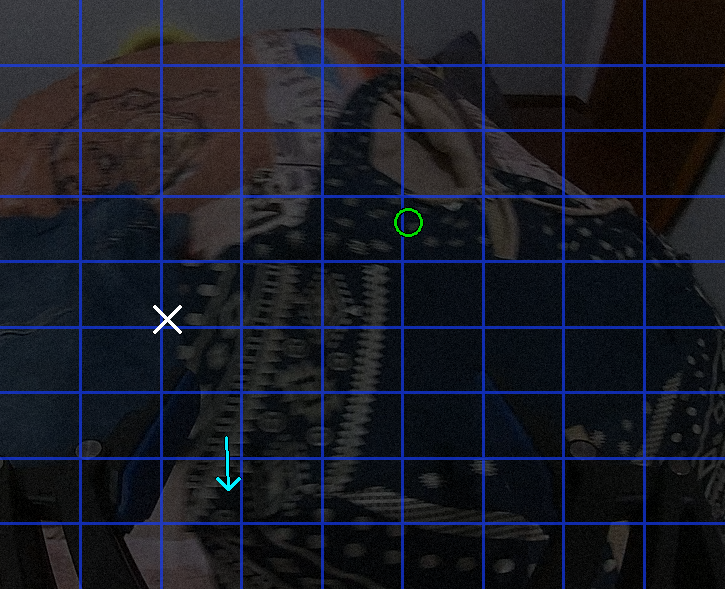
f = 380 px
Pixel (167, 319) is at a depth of 0.196 metres.
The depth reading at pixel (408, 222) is 0.298 metres.
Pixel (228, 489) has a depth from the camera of 0.172 metres.
